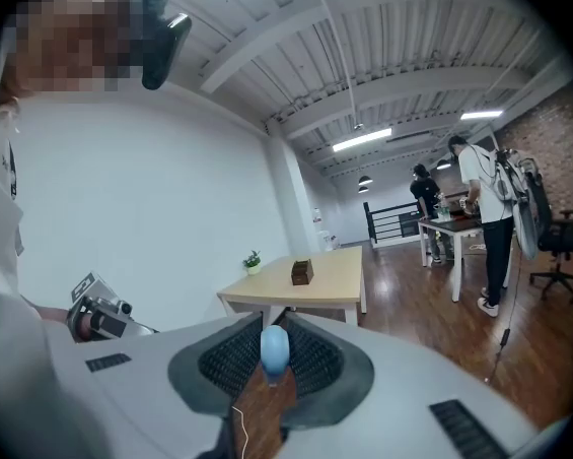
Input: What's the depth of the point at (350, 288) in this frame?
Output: 0.667 metres.
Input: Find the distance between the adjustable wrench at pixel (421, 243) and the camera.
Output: I'd need a view that shows the adjustable wrench, and this one doesn't.
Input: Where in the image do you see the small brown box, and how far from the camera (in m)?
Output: (303, 271), 0.901 metres
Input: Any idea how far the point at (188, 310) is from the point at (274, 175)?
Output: My estimate is 2.071 metres.
